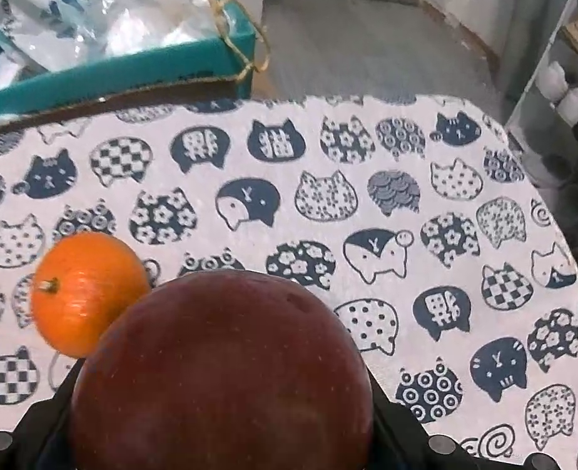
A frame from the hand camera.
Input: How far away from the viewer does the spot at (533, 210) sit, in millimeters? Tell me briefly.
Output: The spot at (533, 210) sits about 249 millimeters away.
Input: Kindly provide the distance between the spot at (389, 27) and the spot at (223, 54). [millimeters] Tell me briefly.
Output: Around 1151 millimeters, point to point.
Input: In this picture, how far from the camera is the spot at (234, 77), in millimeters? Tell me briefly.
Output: Around 407 millimeters.
